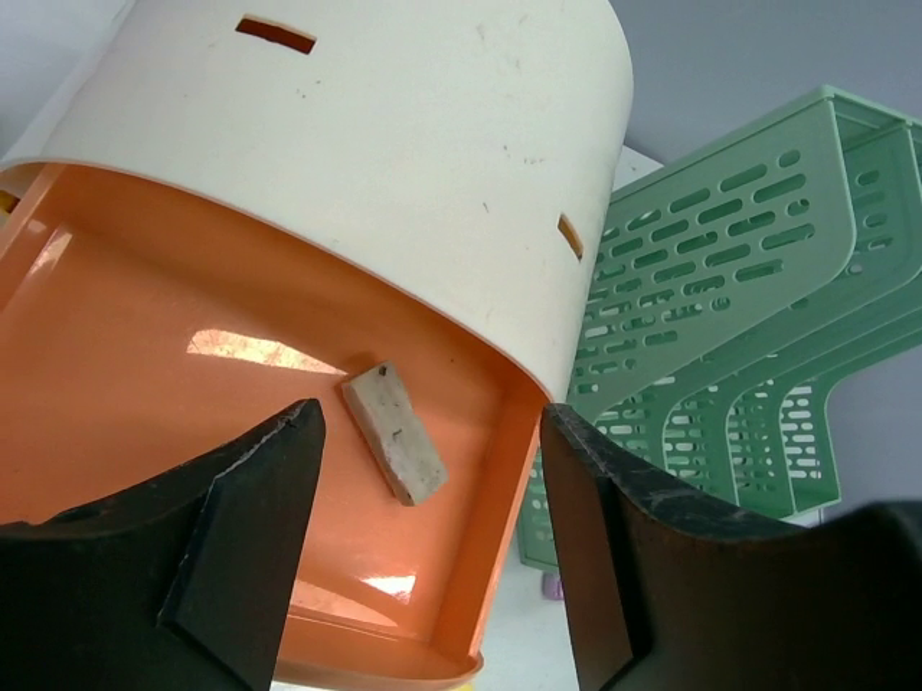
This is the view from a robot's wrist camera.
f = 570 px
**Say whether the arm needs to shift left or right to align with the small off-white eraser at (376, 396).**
left

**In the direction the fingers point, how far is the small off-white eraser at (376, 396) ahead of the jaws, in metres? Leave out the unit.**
0.040

